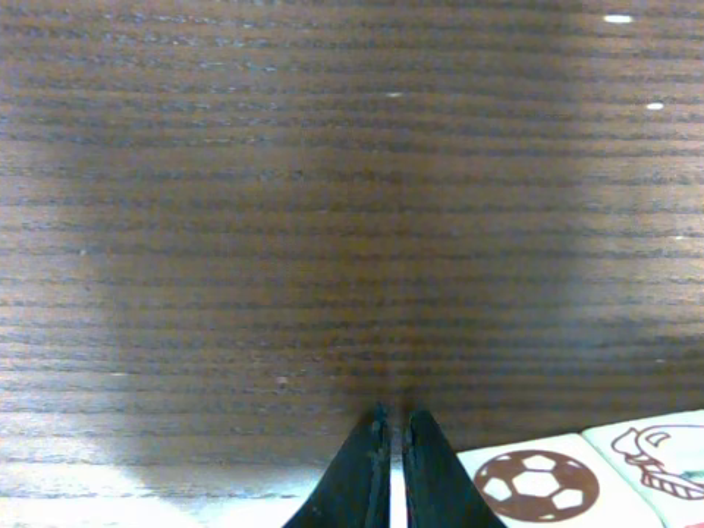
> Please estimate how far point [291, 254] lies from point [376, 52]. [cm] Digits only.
4
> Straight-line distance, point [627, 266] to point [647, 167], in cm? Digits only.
2
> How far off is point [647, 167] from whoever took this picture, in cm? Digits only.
9
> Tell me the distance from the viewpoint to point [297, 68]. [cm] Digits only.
9
